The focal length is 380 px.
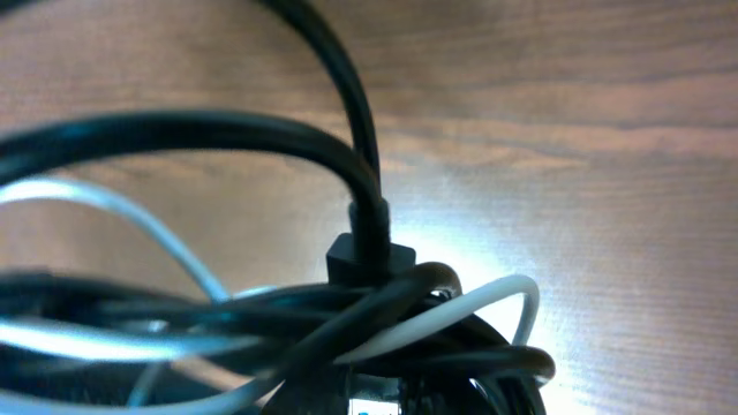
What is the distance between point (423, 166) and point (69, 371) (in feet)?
0.698

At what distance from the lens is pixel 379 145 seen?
0.266 metres

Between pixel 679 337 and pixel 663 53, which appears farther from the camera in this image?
pixel 679 337

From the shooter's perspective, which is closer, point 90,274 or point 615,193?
point 615,193

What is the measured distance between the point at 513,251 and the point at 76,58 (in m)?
0.415

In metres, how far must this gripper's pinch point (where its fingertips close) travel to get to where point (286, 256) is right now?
0.223

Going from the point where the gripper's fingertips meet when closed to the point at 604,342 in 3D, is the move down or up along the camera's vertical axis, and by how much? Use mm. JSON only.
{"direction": "down", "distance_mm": 54}

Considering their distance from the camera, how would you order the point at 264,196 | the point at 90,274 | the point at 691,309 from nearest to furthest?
the point at 691,309 < the point at 264,196 < the point at 90,274

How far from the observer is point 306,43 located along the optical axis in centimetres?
26.9

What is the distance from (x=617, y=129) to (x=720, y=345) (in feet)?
0.463

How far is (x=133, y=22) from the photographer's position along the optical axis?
316 mm

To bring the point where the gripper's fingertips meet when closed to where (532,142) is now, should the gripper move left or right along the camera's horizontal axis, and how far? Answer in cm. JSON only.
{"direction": "right", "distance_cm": 10.4}

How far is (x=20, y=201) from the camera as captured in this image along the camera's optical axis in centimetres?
40.9

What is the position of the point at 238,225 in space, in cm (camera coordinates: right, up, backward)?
(-10.8, -1.7, -31.8)

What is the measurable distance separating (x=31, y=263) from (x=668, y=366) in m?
0.601

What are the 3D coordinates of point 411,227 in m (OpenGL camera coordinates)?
(0.033, -0.016, -0.269)

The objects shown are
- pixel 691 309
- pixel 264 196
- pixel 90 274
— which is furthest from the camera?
pixel 90 274

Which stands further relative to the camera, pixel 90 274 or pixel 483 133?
pixel 90 274

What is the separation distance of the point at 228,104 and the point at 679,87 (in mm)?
299

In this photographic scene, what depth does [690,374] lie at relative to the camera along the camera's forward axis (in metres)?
0.227

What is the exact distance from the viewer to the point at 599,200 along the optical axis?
0.743ft

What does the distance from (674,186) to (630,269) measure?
54 mm

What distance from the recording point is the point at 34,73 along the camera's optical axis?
36.6cm

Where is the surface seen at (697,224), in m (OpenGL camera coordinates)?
(0.190, -0.011, -0.212)

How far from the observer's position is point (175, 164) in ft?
1.078

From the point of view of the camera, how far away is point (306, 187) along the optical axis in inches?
11.44

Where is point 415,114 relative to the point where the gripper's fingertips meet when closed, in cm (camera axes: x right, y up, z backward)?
(3.4, 9.6, -15.9)
